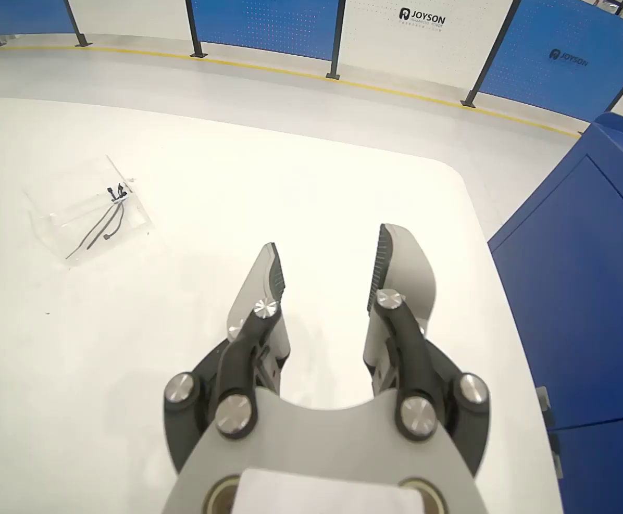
Prompt: Tell me if the spot at [215, 222] is beyond 0.64 m from the camera. Answer yes or no.
Response: No

Prompt: Tell me the distance between the spot at [75, 20] and the spot at [434, 108]. Report lengths in metres.
Response: 4.01 m

Prompt: Tell me the distance from the camera to the spot at [75, 20]. Report lengths in metres.
Response: 2.31 m

Prompt: Can you tell me which is farther away, the spot at [462, 209] or the spot at [310, 35]?
Response: The spot at [310, 35]

Prompt: Check whether the distance from the camera to the spot at [434, 108] exceeds 5 m. Answer yes or no.
Response: No

Prompt: Guess how far the spot at [513, 37] is from the lens. Report lengths in metres.
Response: 1.84 m

Prompt: Straight-line distance, the spot at [310, 35] to the spot at [524, 107] (metres)?
Response: 2.30 m

